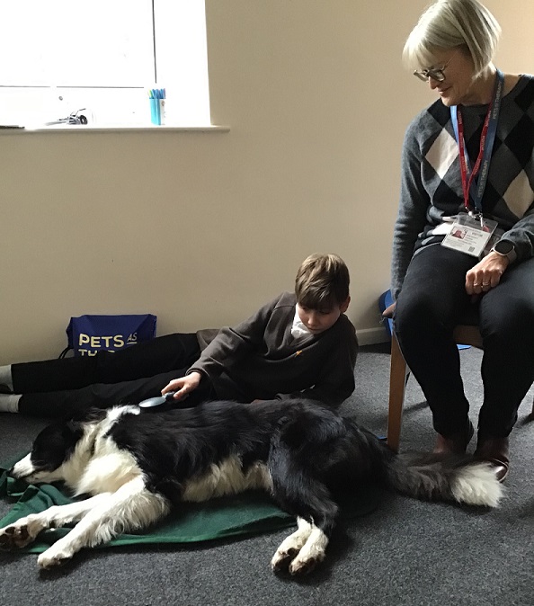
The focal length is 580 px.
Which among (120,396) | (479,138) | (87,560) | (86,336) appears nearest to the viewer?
(87,560)

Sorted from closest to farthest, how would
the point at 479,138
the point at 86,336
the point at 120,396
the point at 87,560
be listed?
the point at 87,560 < the point at 479,138 < the point at 120,396 < the point at 86,336

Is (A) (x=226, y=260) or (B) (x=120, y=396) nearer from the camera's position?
(B) (x=120, y=396)

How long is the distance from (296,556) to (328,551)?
9 cm

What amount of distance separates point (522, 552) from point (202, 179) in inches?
69.6

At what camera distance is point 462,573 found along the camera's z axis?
133 cm

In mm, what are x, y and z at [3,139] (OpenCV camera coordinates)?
(-1001, -619, 2205)

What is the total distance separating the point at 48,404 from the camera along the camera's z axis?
6.75 ft

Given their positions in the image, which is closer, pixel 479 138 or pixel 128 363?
pixel 479 138

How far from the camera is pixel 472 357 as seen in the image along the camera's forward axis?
8.65 ft

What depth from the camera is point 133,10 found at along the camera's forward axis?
2543mm

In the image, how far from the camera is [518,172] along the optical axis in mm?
1669

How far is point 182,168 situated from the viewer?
94.7 inches

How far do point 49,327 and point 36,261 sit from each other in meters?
0.29

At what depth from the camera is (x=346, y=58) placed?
251 centimetres

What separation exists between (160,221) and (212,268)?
31 centimetres

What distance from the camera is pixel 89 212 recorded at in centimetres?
236

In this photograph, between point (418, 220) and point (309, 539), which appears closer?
point (309, 539)

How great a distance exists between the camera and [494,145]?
1.68 m

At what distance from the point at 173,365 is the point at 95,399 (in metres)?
0.32

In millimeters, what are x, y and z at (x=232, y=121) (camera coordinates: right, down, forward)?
(-144, -755, 2422)

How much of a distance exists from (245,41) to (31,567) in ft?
6.56

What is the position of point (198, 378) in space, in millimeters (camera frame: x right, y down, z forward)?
(-219, 242, 1852)
